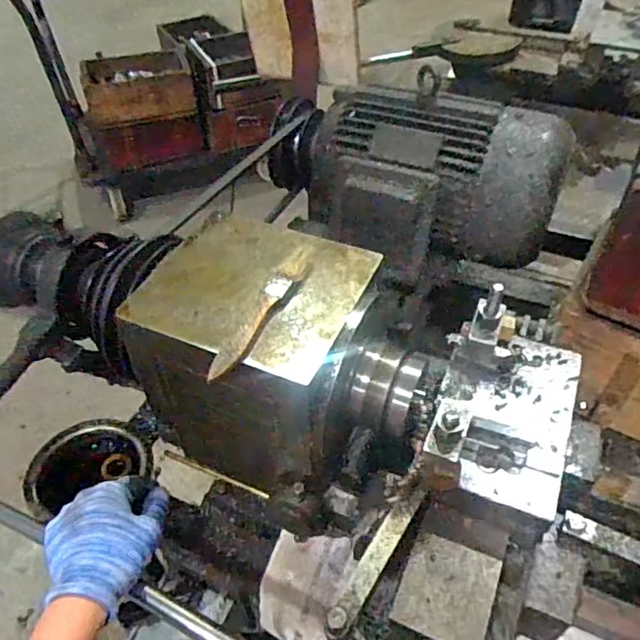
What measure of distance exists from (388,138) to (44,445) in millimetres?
531

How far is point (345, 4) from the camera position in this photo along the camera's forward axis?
836mm

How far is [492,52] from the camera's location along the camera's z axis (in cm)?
121.8

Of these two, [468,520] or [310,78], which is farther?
[310,78]

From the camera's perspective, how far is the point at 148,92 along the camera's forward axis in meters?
2.059

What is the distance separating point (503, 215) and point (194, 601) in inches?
22.15

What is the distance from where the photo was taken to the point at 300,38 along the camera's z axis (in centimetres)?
91.3

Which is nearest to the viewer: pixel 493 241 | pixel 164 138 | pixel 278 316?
pixel 278 316

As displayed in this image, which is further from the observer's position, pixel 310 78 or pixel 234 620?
pixel 310 78

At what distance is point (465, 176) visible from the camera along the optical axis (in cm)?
65.6

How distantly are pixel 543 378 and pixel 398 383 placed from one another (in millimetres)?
153

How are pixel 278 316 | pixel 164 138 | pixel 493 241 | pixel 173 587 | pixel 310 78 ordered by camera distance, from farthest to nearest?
1. pixel 164 138
2. pixel 310 78
3. pixel 493 241
4. pixel 173 587
5. pixel 278 316

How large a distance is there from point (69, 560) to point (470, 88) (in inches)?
49.98

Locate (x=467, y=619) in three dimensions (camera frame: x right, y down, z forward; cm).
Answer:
(10.8, 21.9, 40.4)

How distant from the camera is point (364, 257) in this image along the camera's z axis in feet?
1.576

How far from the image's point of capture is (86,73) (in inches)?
76.79

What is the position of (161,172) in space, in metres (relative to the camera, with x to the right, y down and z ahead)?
(-0.619, -0.574, 2.184)

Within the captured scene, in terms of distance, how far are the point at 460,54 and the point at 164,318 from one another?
1.051 meters

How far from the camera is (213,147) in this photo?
7.146ft

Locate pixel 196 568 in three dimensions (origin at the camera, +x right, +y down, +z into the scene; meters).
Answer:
(-0.140, 0.280, 0.621)

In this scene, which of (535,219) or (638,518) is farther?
(535,219)

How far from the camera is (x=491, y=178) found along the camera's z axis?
646mm

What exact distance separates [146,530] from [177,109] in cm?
196.3
